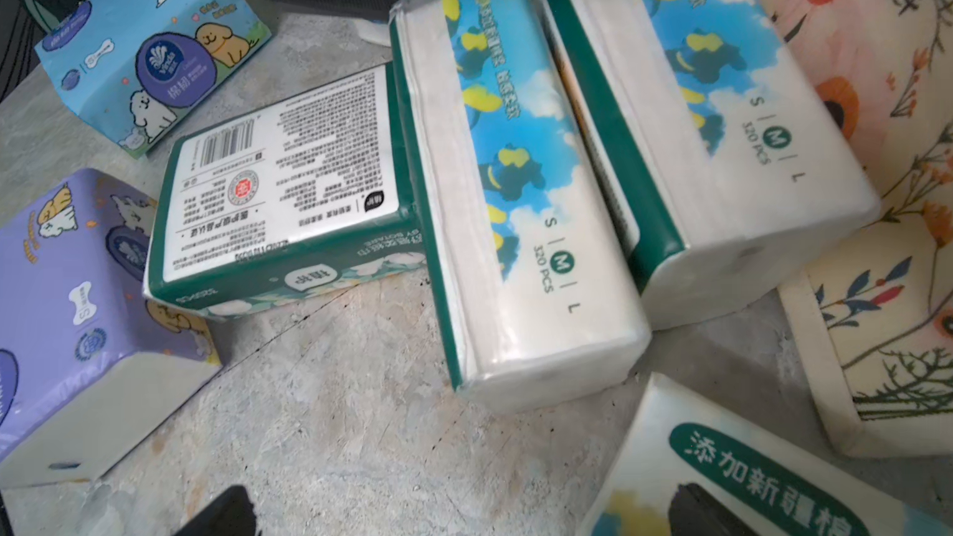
On which side, left or right, of the fingers is the cartoon-printed pack at column 148, row 44?
left
How far does the arm still need to advance before the fingertips are even with the cartoon-printed pack at column 148, row 44 (centimetres)? Roughly is fine. Digits only.
24
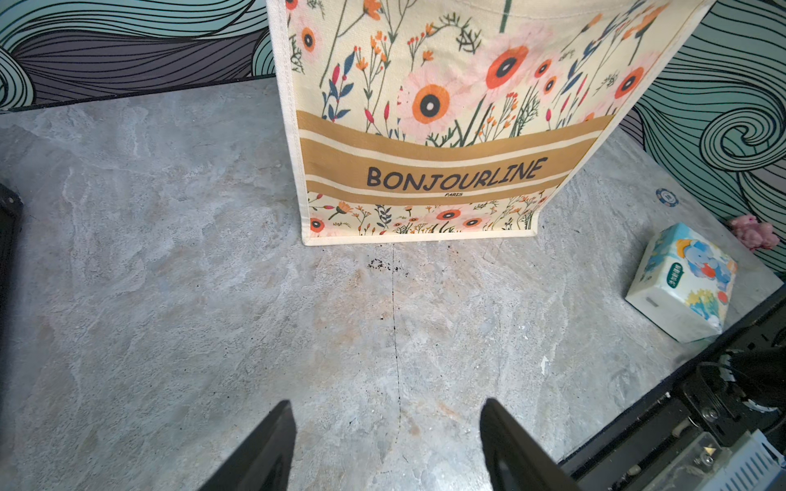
On which side, left or right, of the fingers is the canvas bag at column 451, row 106?
right
How far does the arm still need to advance before the fingertips are even with the canvas bag (centimetres)? Roughly is fine. Digits only.
20
